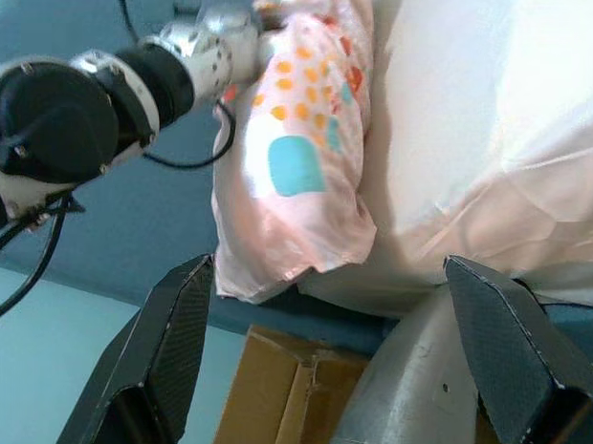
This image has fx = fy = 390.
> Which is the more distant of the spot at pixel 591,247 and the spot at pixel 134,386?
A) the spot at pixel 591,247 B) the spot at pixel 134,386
A
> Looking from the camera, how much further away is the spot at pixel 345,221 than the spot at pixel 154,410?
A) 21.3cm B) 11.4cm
A
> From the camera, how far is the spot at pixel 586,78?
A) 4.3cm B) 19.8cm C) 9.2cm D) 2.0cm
B
